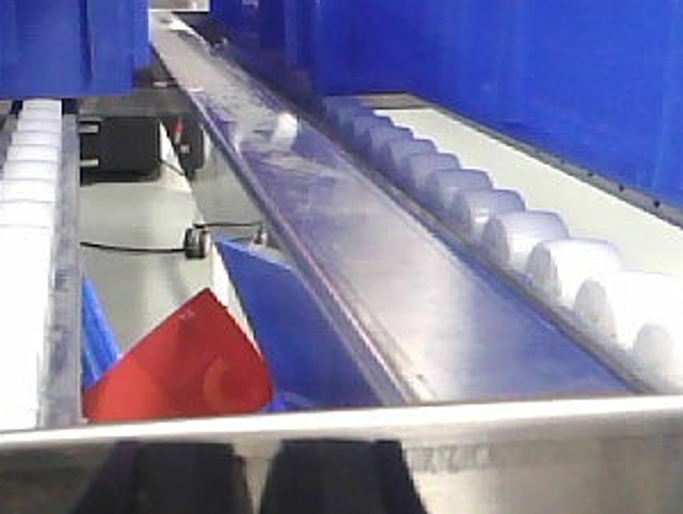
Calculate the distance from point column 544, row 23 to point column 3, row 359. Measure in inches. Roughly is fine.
12

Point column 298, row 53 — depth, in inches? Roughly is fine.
26

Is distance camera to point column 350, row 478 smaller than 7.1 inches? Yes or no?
yes

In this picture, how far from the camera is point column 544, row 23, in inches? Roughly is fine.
19

